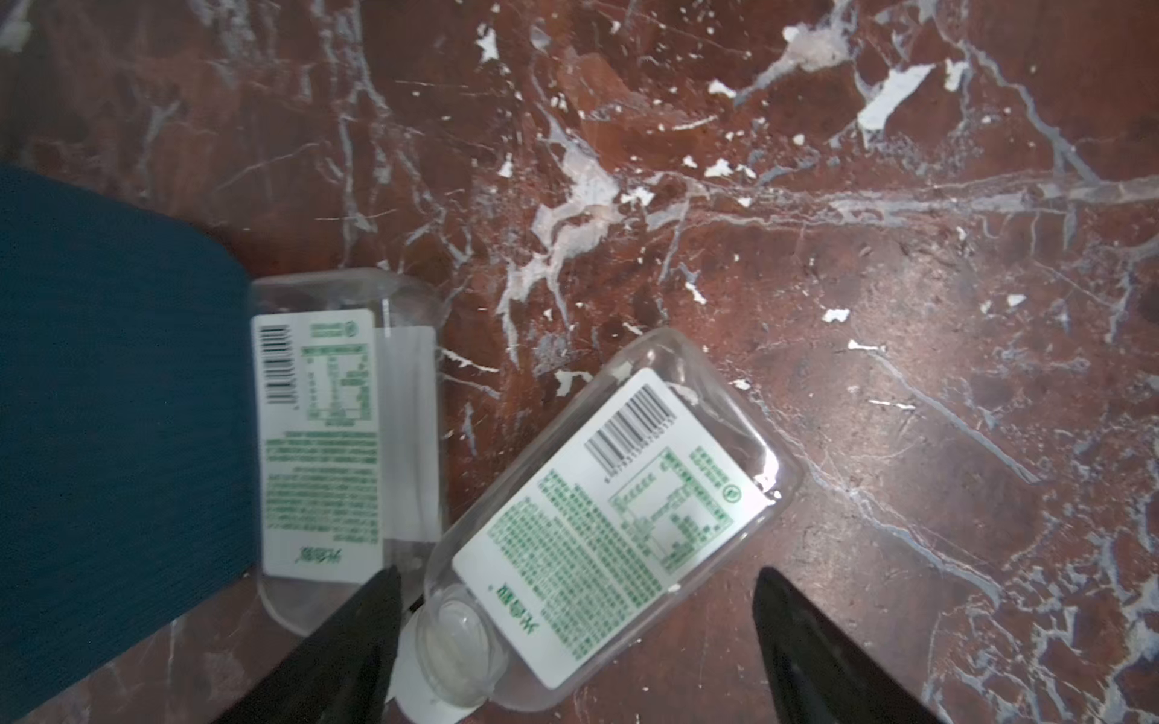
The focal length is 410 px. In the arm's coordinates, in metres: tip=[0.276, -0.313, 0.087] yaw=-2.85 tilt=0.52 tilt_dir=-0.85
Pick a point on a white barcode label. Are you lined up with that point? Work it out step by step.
White barcode label: pixel (641, 496)
Spot straight below the gripper: (599, 531)
Offset right in the image ≈ 0.013 m
Offset up in the image ≈ 0.012 m
Image right, in the arm's axes = (cos(yaw), sin(yaw)) = (cos(-2.85), sin(-2.85)) = (-0.958, -0.287)
Image up, in the arm's axes = (-sin(yaw), cos(yaw)) = (0.287, -0.958)
Move = offset right × image right + offset up × image up = 0.013 × (-0.958, -0.287) + 0.012 × (0.287, -0.958) = (-0.009, -0.015) m
New position = tip + move = (0.276, -0.313) + (-0.009, -0.015) = (0.267, -0.328) m
Distance to move = √((-0.009)² + (-0.015)²) = 0.017 m
Lined up (within 0.02 m)? 0.017 < 0.02, so yes
